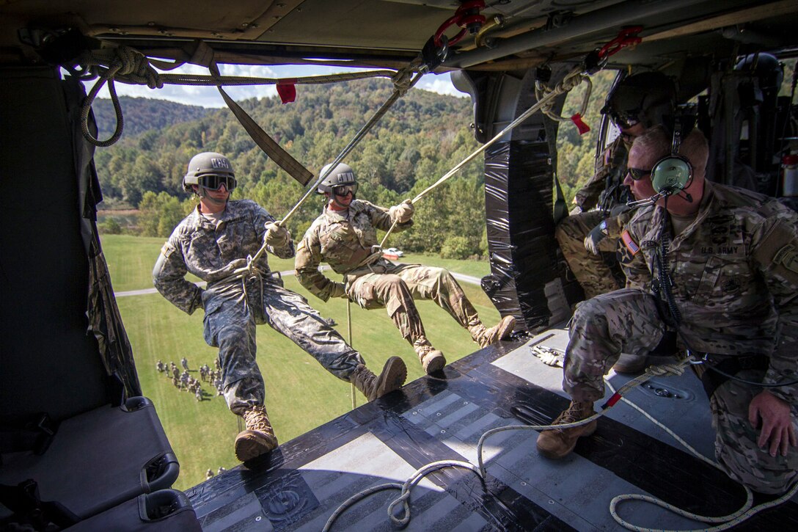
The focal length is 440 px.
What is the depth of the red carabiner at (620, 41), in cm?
241.0
